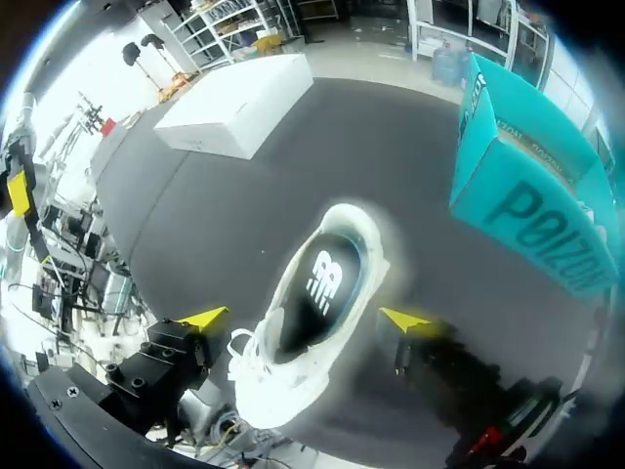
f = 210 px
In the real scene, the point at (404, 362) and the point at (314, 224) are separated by 23.4cm, point to point.
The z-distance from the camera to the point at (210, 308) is 29.3cm.
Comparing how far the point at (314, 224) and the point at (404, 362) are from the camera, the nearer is the point at (404, 362).
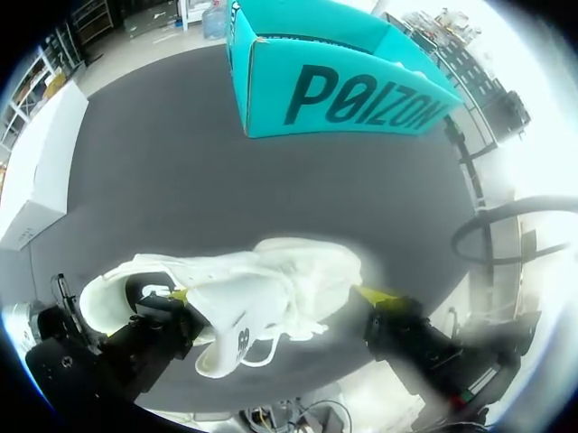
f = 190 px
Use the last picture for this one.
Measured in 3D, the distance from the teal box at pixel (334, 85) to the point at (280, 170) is 13.3cm.
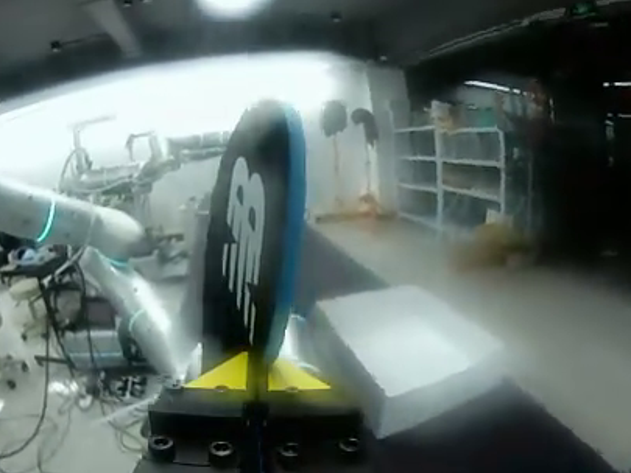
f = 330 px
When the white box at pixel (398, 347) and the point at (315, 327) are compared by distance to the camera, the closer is the white box at pixel (398, 347).
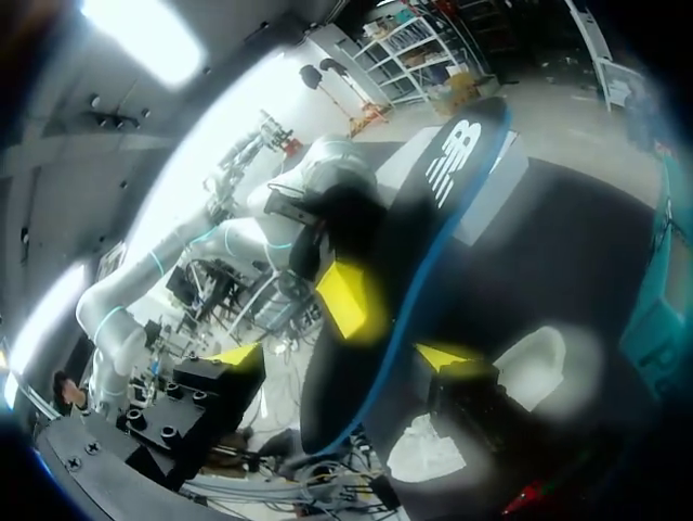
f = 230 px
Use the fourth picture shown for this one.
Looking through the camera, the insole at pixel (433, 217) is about 9.1cm away.
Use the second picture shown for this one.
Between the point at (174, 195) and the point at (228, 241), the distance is 9.6cm.
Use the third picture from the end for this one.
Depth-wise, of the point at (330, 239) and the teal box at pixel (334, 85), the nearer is the teal box at pixel (334, 85).
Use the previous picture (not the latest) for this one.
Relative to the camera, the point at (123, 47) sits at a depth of 334.2cm.
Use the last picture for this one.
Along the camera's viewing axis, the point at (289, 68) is 319.8cm out.
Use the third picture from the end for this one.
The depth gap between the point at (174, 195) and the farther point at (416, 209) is 7.0cm.
